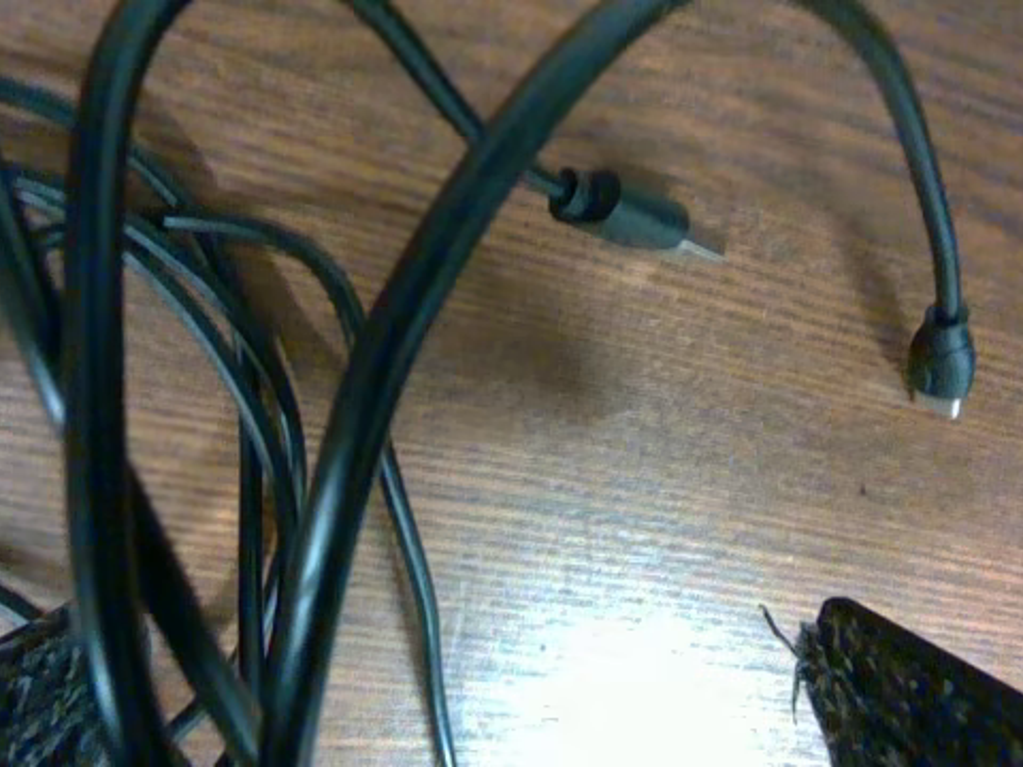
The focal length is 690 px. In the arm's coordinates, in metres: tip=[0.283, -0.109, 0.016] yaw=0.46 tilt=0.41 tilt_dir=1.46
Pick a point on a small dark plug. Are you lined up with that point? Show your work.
Small dark plug: pixel (943, 341)
Spot straight below the gripper: (450, 559)
Gap right in the image ≈ 0.093 m
Gap up in the image ≈ 0.039 m
Image right, in the arm's axes = (cos(yaw), sin(yaw)) = (cos(0.46), sin(0.46)) = (0.896, 0.444)
Image up, in the arm's axes = (-sin(yaw), cos(yaw)) = (-0.444, 0.896)
Move = gap right * image right + gap up * image up = 0.093 * (0.896, 0.444) + 0.039 * (-0.444, 0.896) = (0.066, 0.076) m
New position = tip + move = (0.283, -0.109) + (0.066, 0.076) = (0.349, -0.033) m
Distance to move = sqrt(0.066^2 + 0.076^2) = 0.101 m
Lined up (within 0.02 m)? 0.101 >= 0.02, so no
